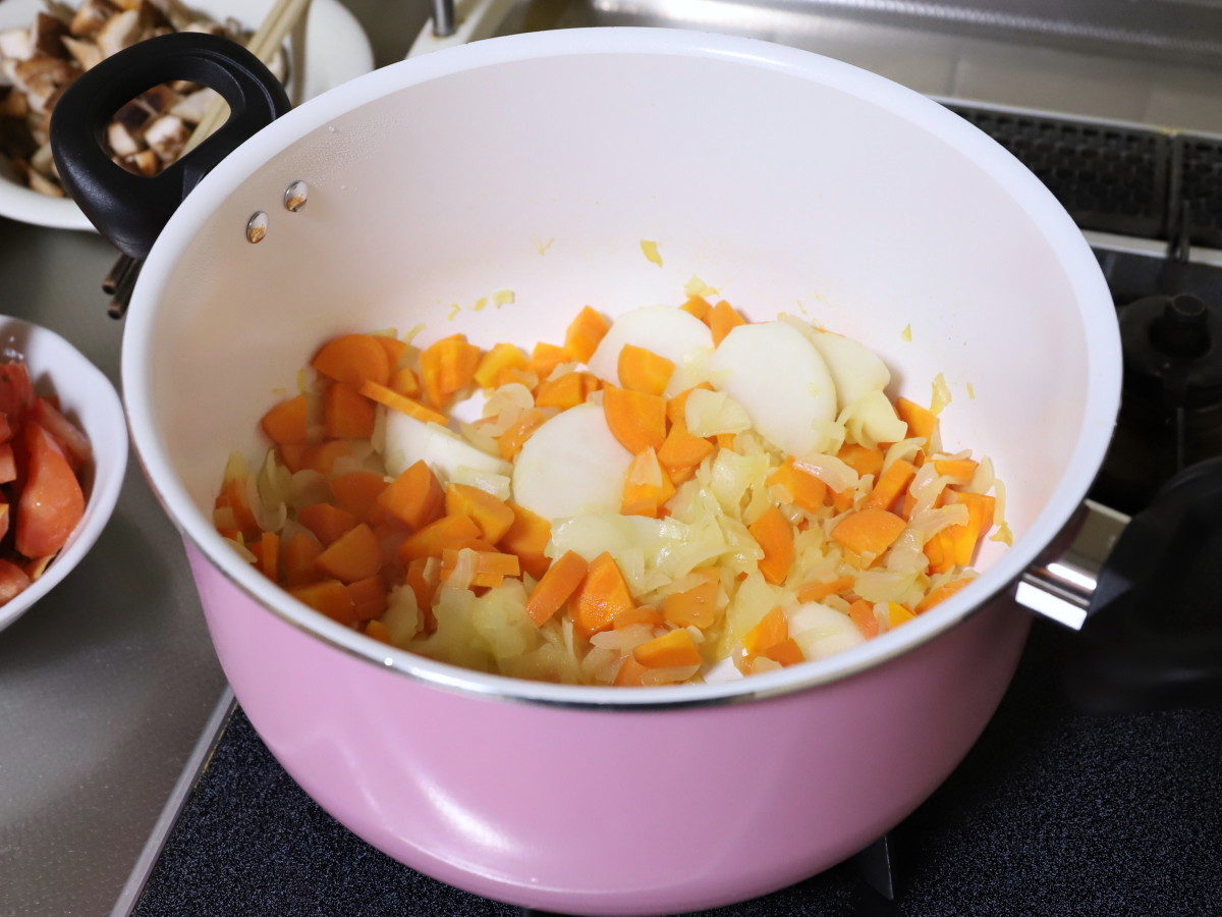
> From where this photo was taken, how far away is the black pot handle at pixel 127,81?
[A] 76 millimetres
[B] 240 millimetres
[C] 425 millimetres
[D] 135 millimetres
[C]
